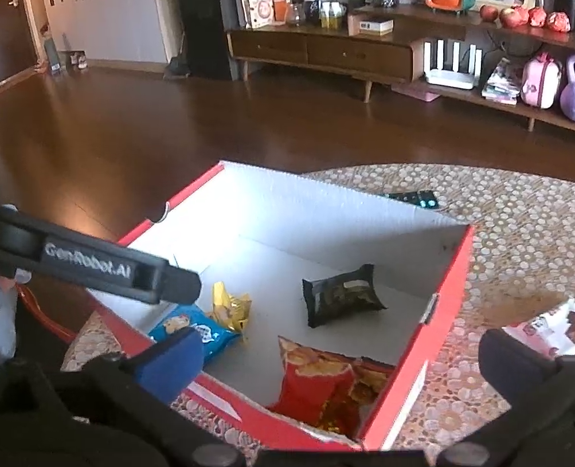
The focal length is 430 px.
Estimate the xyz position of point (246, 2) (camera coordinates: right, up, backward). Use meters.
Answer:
(-0.259, 1.263, -2.103)

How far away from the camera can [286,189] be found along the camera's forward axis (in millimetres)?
436

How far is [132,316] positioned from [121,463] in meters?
0.38

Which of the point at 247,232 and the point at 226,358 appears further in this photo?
the point at 247,232

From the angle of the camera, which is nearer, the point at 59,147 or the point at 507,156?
the point at 507,156

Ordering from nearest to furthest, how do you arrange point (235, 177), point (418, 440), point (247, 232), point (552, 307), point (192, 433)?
point (192, 433), point (418, 440), point (552, 307), point (235, 177), point (247, 232)

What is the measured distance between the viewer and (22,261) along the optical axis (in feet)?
0.43

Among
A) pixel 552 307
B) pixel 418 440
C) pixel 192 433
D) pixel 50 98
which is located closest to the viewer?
pixel 192 433

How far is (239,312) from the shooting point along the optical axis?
39.9 centimetres

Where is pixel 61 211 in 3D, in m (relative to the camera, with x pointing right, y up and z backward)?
(-1.013, 0.097, -1.714)

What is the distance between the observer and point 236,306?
400mm

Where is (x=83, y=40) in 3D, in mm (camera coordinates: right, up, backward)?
(-2067, 1872, -3580)

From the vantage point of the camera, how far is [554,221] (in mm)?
469

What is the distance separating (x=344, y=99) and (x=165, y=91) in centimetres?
124.0

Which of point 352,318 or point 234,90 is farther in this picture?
point 234,90

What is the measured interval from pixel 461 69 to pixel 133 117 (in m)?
1.81

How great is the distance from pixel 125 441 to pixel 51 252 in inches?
4.02

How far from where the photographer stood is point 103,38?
10.881 feet

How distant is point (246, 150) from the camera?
5.974ft

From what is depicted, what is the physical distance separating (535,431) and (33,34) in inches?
229.00

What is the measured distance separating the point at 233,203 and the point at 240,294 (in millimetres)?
110

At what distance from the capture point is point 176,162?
1850mm

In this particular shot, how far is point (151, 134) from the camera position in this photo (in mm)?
2135
